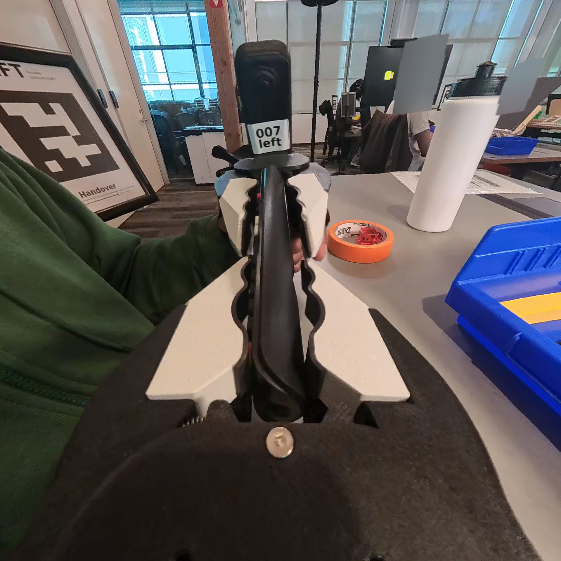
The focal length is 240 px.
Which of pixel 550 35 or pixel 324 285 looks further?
pixel 550 35

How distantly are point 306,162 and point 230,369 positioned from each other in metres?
0.200

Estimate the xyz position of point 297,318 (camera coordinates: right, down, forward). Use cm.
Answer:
(0.8, 1.7, 10.4)

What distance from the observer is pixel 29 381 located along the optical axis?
0.536 feet

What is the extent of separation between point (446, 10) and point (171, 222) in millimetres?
6729

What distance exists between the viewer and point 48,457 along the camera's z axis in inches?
5.82

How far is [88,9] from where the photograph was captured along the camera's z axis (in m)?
2.364

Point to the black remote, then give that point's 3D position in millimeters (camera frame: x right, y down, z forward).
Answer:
(274,303), at (-2, 9, 95)

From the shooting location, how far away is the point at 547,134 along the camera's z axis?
347.7 cm

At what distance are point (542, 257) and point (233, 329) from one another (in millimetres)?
303

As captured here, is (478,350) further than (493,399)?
Yes

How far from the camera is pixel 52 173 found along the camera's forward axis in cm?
44.1

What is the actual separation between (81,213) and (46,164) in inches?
9.46

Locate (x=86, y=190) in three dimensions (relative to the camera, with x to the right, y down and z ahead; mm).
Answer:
(-400, -185, 486)

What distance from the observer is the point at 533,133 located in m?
3.546

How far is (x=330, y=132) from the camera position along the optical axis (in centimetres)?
403.5

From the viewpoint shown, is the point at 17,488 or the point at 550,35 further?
the point at 550,35

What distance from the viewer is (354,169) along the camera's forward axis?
3.928 metres
